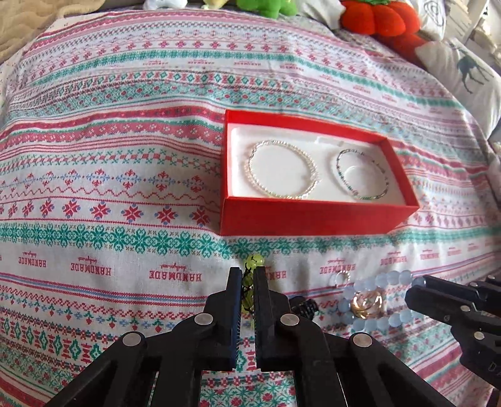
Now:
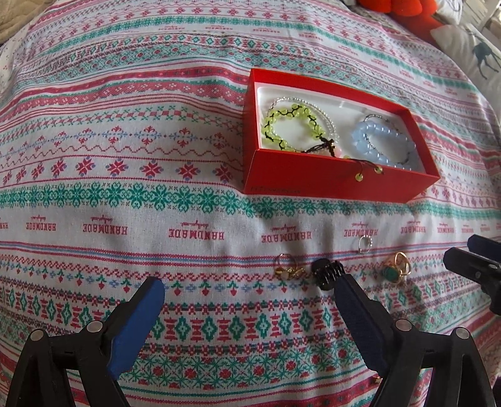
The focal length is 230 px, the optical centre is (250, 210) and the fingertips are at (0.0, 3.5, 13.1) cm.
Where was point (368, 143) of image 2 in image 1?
[342, 180]
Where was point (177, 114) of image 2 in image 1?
[156, 157]
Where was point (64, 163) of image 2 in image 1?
[52, 204]
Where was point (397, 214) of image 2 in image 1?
[377, 246]
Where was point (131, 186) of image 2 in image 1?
[114, 230]
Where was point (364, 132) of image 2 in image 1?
[339, 168]
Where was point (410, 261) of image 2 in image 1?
[390, 292]
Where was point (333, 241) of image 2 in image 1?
[309, 279]
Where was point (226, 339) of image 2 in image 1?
[204, 373]
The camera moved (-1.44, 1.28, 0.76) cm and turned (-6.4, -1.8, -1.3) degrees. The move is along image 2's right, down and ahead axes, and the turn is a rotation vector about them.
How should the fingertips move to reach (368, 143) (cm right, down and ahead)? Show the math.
Same point in image 1: (342, 180)
Lens distortion: too large to triangulate
Depth ~ 18.1 cm
Right of the camera ~ 10.6 cm
Down from the camera ~ -6.0 cm
Offset = (right, down, depth) - fingertips = (10.6, -6.0, 18.1) - (0.0, 3.5, 13.1) = (10.6, -9.5, 5.0) cm
Is that point where the fingertips would close? no
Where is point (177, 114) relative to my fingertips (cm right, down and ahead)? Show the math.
Same point in image 1: (156, 157)
Lens distortion: large, but it mostly cancels out here
Corrected for the turn = (156, 157) rotated by (6.4, 1.8, 1.3) degrees = (163, 128)
Shift in x = 163 - 177 = -14 px
Pixels from centre = 163 - 250 = -87 px
Depth = (focal length * move right - pixels from centre * move ahead) / shift = (230 * (-1.44) - (-87) * 0.76) / (-14) = (-331.2 - (-66.12)) / (-14) = -265.08 / (-14) = 18.9 cm
Right of the camera ~ -6.7 cm
Down from the camera ~ -8.8 cm
Offset = (right, down, depth) - fingertips = (-6.7, -8.8, 18.9) - (0.0, 3.5, 13.1) = (-6.7, -12.3, 5.8) cm
Is that point where the fingertips would close? no
